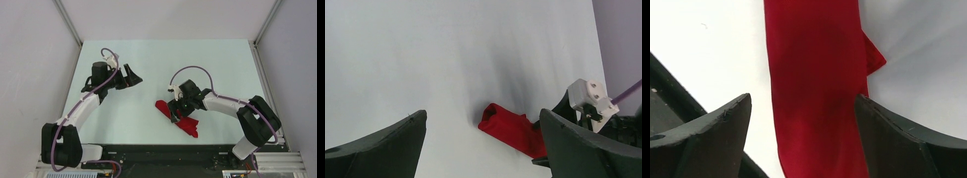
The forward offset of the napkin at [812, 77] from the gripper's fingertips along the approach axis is 0.5 inches.
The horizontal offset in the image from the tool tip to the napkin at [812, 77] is 0.3 inches to the right.
